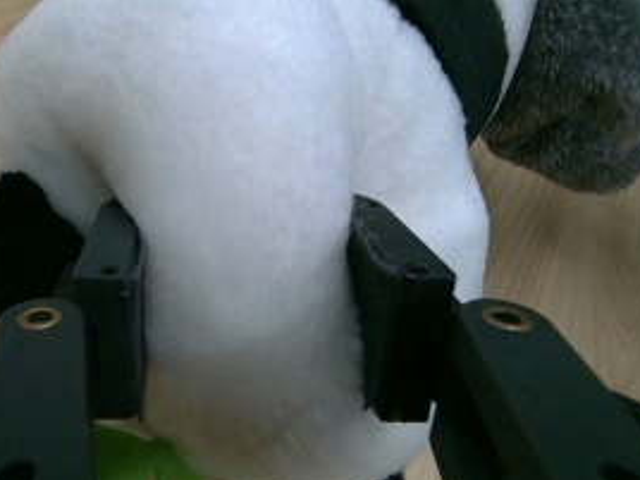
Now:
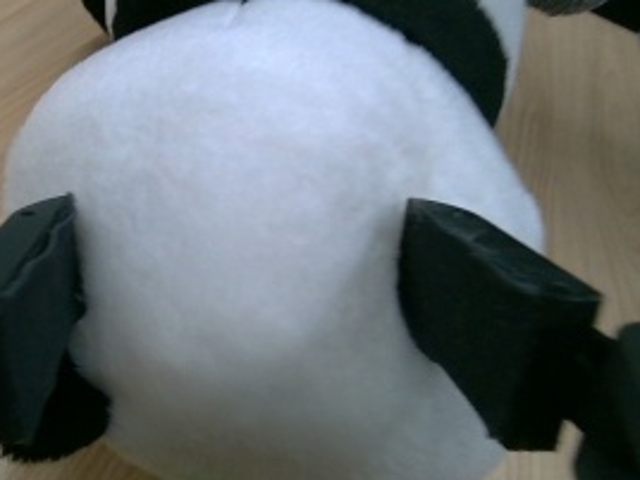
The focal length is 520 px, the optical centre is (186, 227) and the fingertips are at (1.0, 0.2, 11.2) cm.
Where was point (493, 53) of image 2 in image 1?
[494, 46]
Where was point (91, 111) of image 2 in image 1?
[67, 15]
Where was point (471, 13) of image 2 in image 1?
[481, 0]
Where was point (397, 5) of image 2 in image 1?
out of view
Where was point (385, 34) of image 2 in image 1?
[381, 5]
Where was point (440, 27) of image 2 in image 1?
[443, 8]
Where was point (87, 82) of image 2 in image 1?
out of view
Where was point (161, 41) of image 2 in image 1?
out of view
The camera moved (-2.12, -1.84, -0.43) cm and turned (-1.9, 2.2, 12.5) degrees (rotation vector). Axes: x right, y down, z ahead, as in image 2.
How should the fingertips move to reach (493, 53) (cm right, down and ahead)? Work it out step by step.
Same point in image 1: (494, 46)
Lens distortion: small
With the camera's turn undone = (494, 46) rotated by (1.9, -2.2, -12.5) degrees = (424, -30)
Parallax in y = -30 - 53 = -83 px
Pixels from centre = -30 - 227 = -257 px
Depth = (focal length · move down - pixels from centre · move ahead) / parallax = (520 · (-1.84) - (-257) · (-0.43)) / (-83) = (-956.8 - 110.51) / (-83) = -1067.31 / (-83) = 12.9 cm
Right of the camera = (x - centre x) · depth / focal length = (493 - 186) · 12.9 / 520 = 7.6 cm
Down from the camera = (y - centre y) · depth / focal length = (53 - 227) · 12.9 / 520 = -4.3 cm
Offset = (right, down, depth) - fingertips = (7.6, -4.3, 12.9) - (1.0, 0.2, 11.2) = (6.6, -4.5, 1.7) cm
Between the fingers? no
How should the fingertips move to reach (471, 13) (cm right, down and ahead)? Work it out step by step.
Same point in image 1: (481, 0)
Lens distortion: small
With the camera's turn undone = (481, 0) rotated by (1.9, -2.2, -12.5) degrees = (403, -73)
Parallax in y = -73 - 13 = -86 px
Pixels from centre = -73 - 227 = -300 px
Depth = (focal length · move down - pixels from centre · move ahead) / parallax = (520 · (-1.84) - (-300) · (-0.43)) / (-86) = (-956.8 - 129) / (-86) = -1085.8 / (-86) = 12.6 cm
Right of the camera = (x - centre x) · depth / focal length = (471 - 186) · 12.6 / 520 = 6.9 cm
Down from the camera = (y - centre y) · depth / focal length = (13 - 227) · 12.6 / 520 = -5.2 cm
Offset = (right, down, depth) - fingertips = (6.9, -5.2, 12.6) - (1.0, 0.2, 11.2) = (5.9, -5.4, 1.4) cm
Between the fingers? no
